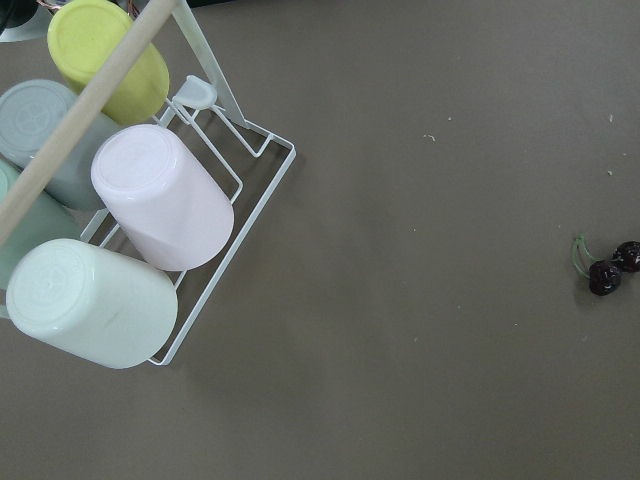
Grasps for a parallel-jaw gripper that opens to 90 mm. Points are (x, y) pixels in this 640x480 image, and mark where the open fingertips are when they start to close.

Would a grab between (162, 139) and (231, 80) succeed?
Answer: No

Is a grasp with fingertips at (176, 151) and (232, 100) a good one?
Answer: No

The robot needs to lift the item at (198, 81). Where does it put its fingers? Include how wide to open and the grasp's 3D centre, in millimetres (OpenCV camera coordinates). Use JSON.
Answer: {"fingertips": [[189, 140], [218, 89]], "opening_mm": 41, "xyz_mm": [-78, -86, 311]}

